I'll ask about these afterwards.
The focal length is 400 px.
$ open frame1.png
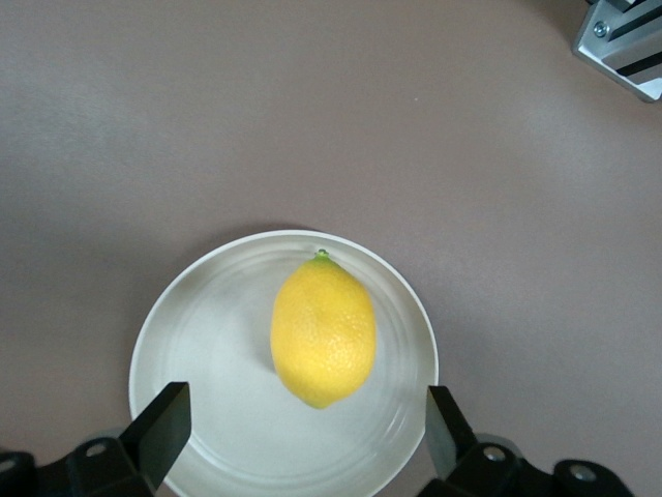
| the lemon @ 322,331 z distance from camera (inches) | 8.5 |
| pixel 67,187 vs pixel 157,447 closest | pixel 157,447 |
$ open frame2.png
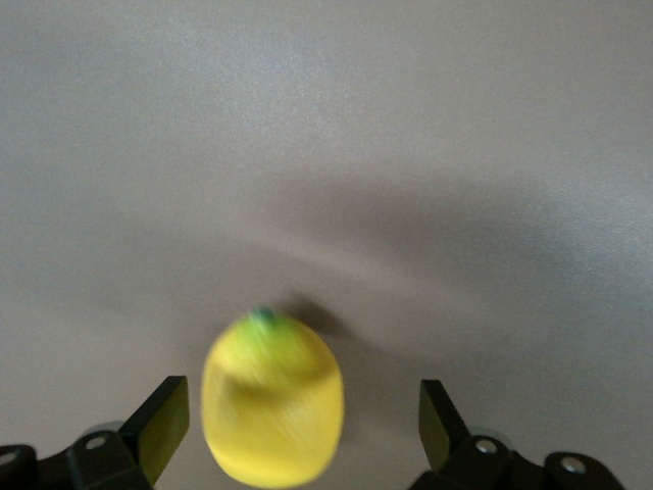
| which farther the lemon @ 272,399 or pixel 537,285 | pixel 537,285 |
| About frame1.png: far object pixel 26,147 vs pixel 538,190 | pixel 538,190 |
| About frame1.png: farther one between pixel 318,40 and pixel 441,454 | pixel 318,40 |
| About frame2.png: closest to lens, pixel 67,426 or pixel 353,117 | pixel 353,117 |
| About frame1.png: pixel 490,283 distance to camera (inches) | 11.9 |
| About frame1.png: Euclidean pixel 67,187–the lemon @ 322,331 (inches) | 7.2 |
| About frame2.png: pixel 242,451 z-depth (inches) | 5.8 |
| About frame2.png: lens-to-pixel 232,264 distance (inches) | 8.0 |
